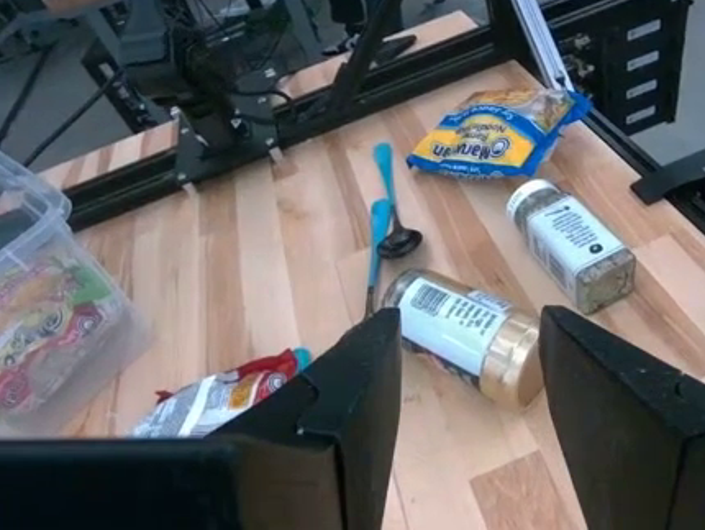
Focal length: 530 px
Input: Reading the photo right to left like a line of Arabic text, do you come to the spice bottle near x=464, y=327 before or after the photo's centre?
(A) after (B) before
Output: (B)
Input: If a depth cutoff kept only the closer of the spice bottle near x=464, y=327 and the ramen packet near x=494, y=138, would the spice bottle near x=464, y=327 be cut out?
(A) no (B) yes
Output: (A)
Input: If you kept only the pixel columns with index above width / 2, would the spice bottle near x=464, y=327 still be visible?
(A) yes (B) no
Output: (A)
